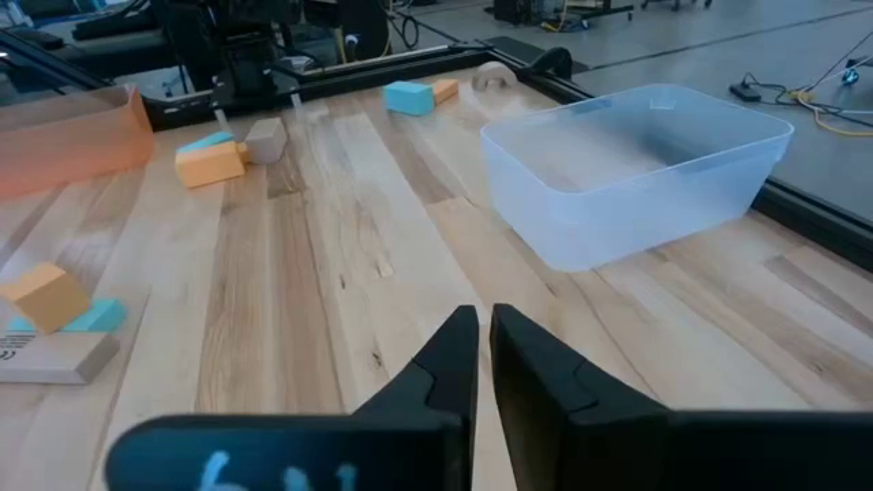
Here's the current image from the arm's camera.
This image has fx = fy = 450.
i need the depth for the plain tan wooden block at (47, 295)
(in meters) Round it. 0.27 meters
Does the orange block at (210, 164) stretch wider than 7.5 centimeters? nope
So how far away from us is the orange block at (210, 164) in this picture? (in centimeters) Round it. 46 centimeters
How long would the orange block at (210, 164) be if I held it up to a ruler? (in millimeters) 63 millimeters
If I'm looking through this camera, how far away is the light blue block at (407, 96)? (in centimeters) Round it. 56 centimeters
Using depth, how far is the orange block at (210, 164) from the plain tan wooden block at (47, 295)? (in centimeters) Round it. 22 centimeters
